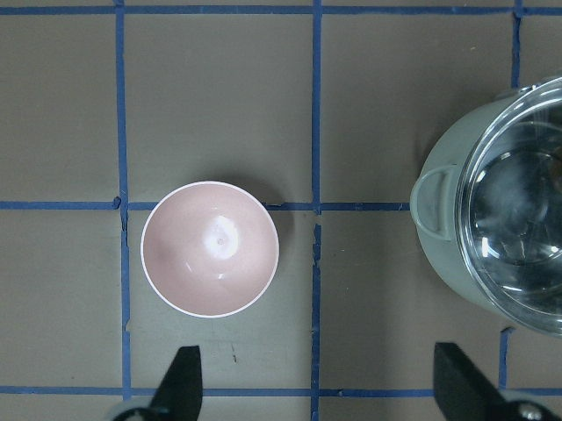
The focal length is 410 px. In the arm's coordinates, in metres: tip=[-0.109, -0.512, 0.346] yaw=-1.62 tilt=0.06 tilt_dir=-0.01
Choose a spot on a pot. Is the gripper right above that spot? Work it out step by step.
Pot: pixel (439, 228)
Where the gripper would land: (294, 245)
Offset right in the picture: about 0.142 m
Offset up in the picture: about 0.030 m
Picture right, in the arm's axes = (cos(yaw), sin(yaw)) = (cos(-1.62), sin(-1.62)) = (-0.049, -0.999)
Picture up, in the arm's axes = (-sin(yaw), cos(yaw)) = (0.999, -0.049)
Move = offset right * picture right + offset up * picture up = 0.142 * (-0.049, -0.999) + 0.030 * (0.999, -0.049) = (0.023, -0.143) m
New position = tip + move = (-0.109, -0.512) + (0.023, -0.143) = (-0.086, -0.655) m
Length of the move = sqrt(0.023^2 + (-0.143)^2) = 0.145 m
Lined up (within 0.02 m)? 0.145 >= 0.02, so no
